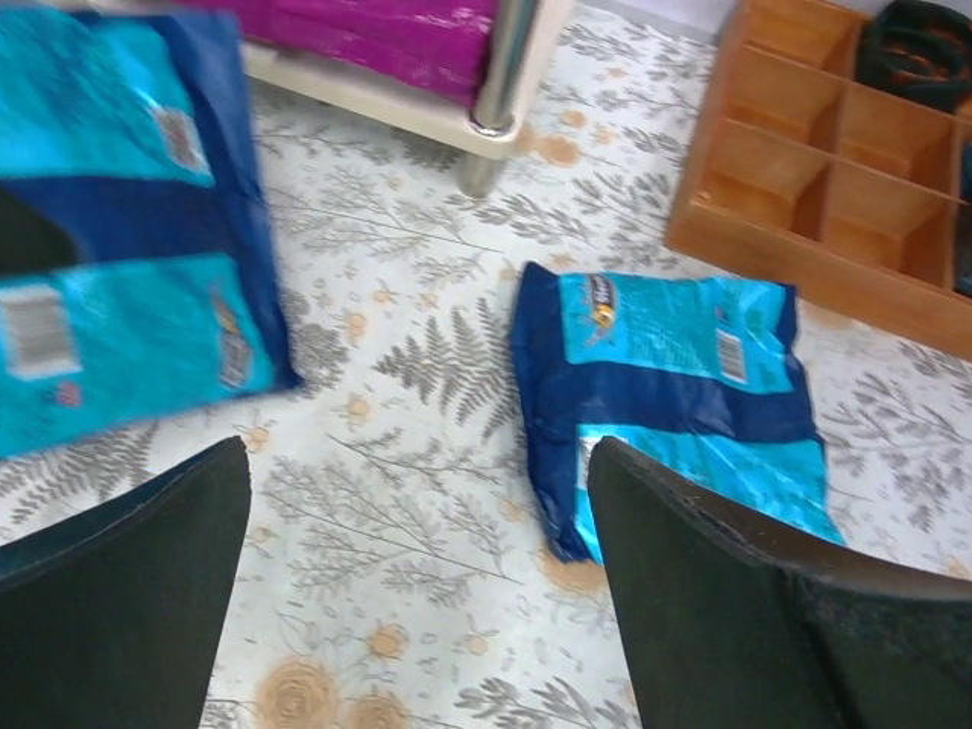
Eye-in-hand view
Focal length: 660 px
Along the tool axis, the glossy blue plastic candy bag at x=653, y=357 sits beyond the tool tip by 17cm.
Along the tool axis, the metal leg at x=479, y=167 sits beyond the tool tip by 31cm.
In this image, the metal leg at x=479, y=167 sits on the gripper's right.
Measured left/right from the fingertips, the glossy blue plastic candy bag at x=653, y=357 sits 13cm to the right.
